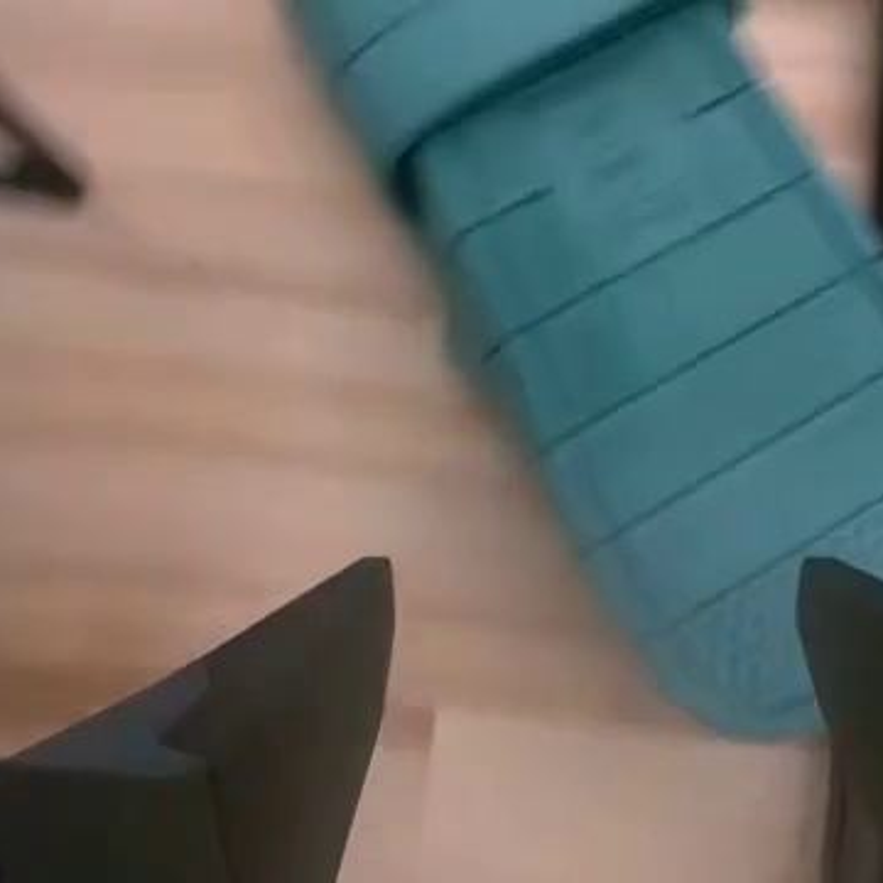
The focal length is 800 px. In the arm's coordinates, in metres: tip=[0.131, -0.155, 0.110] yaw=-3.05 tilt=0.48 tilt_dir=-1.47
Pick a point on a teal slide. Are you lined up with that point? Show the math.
Teal slide: pixel (700, 369)
Spot straight below the gripper: (585, 567)
Gap right in the image ≈ 0.027 m
Gap up in the image ≈ 0.046 m
Image right, in the arm's axes = (cos(yaw), sin(yaw)) = (cos(-3.05), sin(-3.05)) = (-0.996, -0.091)
Image up, in the arm's axes = (-sin(yaw), cos(yaw)) = (0.091, -0.996)
Move = gap right · image right + gap up · image up = 0.027 · (-0.996, -0.091) + 0.046 · (0.091, -0.996) = (-0.023, -0.048) m
Target = tip + move = (0.131, -0.155) + (-0.023, -0.048) = (0.108, -0.203) m
Distance to move = √((-0.023)² + (-0.048)²) = 0.053 m
Lined up (within 0.02 m)? 0.053 ≥ 0.02, so no
